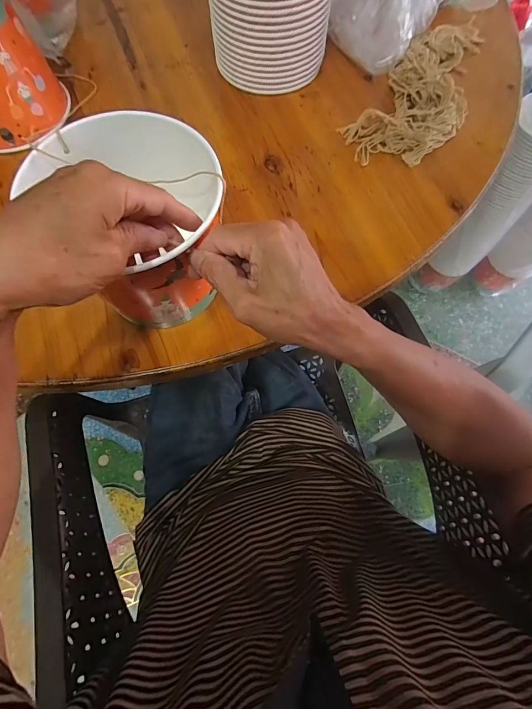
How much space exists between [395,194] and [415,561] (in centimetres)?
41.6

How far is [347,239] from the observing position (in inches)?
16.57

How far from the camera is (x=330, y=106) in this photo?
0.50m

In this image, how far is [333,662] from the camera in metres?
0.18

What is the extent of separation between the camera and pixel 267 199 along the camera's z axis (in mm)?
437

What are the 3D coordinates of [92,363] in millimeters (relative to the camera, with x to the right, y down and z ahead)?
(-184, 10, 361)

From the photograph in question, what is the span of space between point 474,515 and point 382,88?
597 mm

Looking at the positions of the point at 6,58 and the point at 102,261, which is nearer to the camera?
the point at 102,261

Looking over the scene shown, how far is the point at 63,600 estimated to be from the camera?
0.35 meters

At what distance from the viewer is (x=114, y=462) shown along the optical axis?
1.06 meters

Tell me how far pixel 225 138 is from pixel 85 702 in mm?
586

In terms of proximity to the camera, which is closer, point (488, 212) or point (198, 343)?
point (198, 343)

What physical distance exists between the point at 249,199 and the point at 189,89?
0.22 metres

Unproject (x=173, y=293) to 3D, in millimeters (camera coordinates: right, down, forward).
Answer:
(-110, -73, 405)

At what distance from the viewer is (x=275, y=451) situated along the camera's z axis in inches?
17.04

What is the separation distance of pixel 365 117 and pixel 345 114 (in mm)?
51

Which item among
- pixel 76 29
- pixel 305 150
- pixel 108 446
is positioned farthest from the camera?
pixel 108 446

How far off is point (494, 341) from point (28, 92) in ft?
4.50

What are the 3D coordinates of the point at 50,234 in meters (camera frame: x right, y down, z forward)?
(-0.111, -0.062, 0.176)

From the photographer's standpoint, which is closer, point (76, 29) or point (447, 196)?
point (447, 196)

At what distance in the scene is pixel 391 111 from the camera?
0.48 metres

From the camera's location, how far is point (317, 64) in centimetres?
50.3

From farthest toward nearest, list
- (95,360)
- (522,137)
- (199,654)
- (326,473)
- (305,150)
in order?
(522,137)
(305,150)
(326,473)
(95,360)
(199,654)
